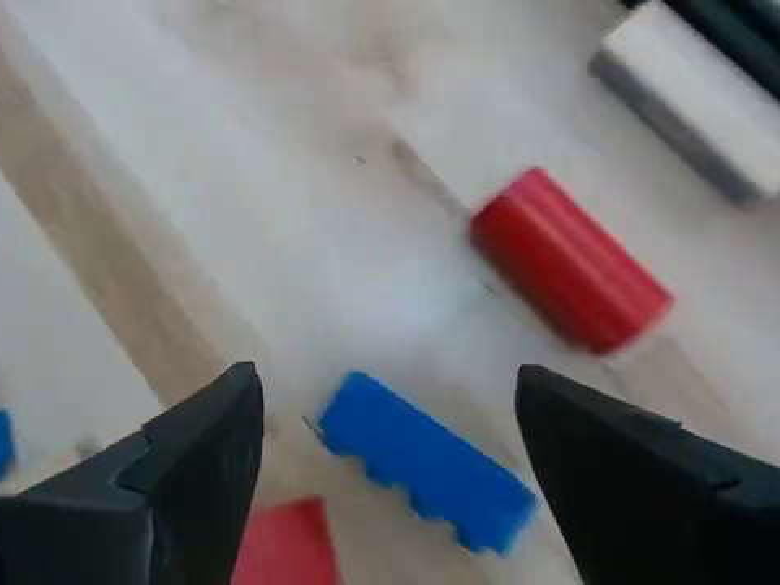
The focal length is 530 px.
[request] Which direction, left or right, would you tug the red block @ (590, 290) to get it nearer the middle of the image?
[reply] left
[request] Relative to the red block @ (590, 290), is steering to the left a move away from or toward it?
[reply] away from
